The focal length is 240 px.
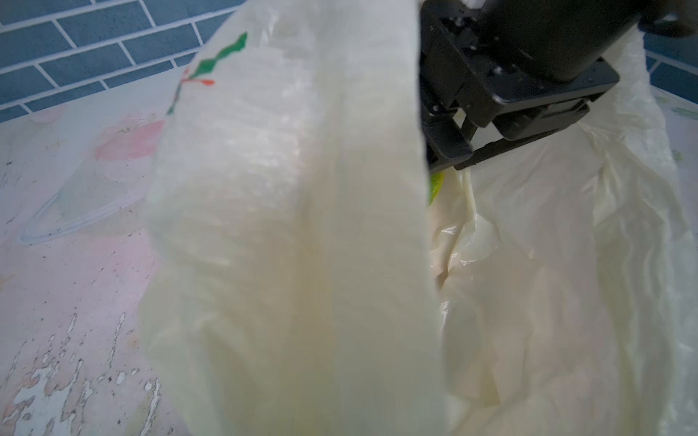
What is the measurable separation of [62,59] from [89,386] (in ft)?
1.668

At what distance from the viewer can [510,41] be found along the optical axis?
0.325 feet

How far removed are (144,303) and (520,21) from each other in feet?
1.002

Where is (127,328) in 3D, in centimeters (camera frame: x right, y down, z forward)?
(-18.8, 7.7, 21.5)

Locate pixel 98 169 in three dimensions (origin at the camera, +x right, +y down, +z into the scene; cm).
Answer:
(-32.2, -8.1, 32.4)

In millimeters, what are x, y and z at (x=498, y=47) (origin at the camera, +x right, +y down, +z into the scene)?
(66, -73, 102)

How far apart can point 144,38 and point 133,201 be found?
0.346m

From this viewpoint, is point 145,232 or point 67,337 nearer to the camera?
point 67,337

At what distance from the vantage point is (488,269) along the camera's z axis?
217 millimetres

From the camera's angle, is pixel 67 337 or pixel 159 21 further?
pixel 159 21

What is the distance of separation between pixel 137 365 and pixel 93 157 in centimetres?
30.2

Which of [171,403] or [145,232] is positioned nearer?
[171,403]

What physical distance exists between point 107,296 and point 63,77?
0.439 m

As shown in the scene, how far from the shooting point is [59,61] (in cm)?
40.3

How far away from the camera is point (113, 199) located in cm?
29.6

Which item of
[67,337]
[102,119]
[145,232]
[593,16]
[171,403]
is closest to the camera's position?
[593,16]

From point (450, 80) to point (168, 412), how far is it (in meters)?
0.264

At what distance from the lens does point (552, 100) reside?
10.4cm

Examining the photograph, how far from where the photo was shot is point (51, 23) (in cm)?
37.5

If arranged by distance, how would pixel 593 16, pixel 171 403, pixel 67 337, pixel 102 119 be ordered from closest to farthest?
pixel 593 16 → pixel 171 403 → pixel 67 337 → pixel 102 119

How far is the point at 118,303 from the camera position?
22.7 centimetres

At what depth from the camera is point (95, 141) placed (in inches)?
14.06

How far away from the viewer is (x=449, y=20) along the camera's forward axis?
0.340ft
